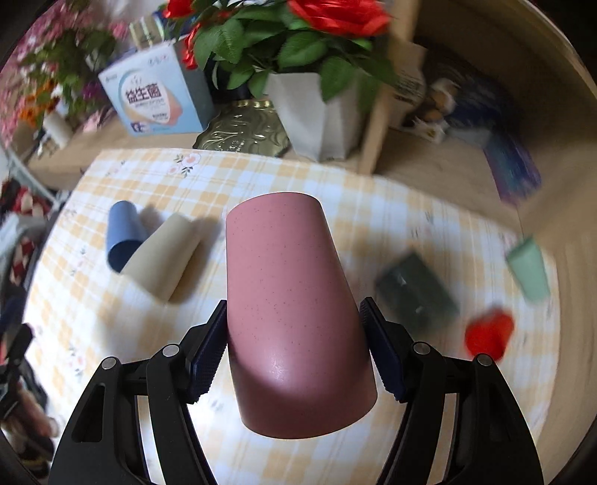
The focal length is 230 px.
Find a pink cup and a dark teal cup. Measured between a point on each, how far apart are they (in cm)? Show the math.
Pink cup: at (291, 299), depth ≈ 9.0 cm
Dark teal cup: at (418, 291), depth ≈ 21.4 cm
Offset across the image ≈ 13.3 cm
Depth offset = 21.4 - 9.0 = 12.4 cm
Total distance = √(offset across the image² + depth offset²) = √(13.3² + 12.4²) = 18.2 cm
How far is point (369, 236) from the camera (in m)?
0.31
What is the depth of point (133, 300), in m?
0.28
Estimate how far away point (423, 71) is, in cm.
29.5
